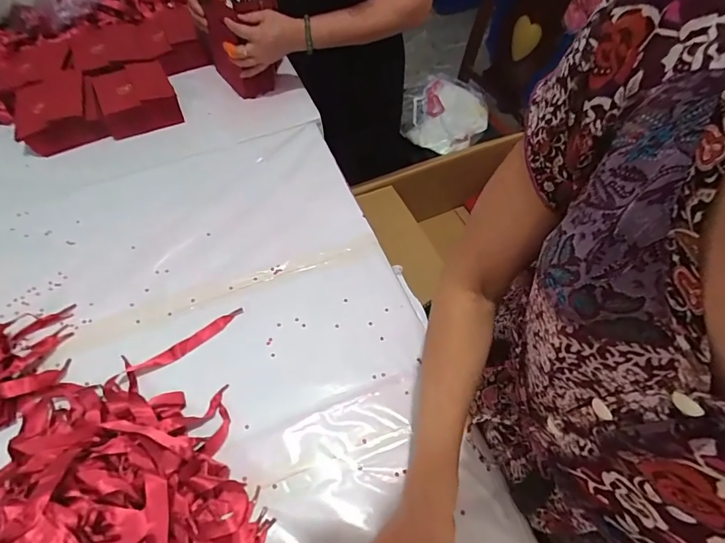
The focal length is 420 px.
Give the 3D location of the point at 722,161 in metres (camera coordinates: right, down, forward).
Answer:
(0.151, -0.047, 0.186)

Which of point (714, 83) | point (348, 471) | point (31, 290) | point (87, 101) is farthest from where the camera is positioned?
point (87, 101)

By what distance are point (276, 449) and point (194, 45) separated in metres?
0.863

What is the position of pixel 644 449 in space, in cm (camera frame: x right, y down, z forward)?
(14.2, 9.0, 22.7)

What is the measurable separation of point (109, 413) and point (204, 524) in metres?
0.183

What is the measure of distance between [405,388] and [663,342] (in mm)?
379

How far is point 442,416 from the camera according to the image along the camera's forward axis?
17.48 inches

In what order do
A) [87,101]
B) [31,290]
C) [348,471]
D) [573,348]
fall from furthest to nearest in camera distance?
[87,101] > [31,290] > [348,471] > [573,348]

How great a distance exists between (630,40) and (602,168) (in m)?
0.065

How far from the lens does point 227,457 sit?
0.517 metres

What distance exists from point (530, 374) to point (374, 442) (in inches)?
10.64

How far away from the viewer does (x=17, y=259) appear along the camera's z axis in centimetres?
65.7

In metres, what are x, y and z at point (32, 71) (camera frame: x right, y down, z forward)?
(-0.747, -0.451, 0.891)

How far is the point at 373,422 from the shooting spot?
546 mm

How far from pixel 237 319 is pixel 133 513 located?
10.42 inches

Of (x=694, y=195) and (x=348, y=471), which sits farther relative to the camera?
(x=348, y=471)

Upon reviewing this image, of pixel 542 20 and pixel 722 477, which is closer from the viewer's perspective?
pixel 722 477

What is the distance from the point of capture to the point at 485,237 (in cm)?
38.3

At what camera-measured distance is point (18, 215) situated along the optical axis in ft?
2.341

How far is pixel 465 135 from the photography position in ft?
4.107

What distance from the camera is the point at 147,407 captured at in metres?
0.526

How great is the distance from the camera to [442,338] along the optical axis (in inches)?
17.27

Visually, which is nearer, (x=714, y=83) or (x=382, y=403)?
(x=714, y=83)
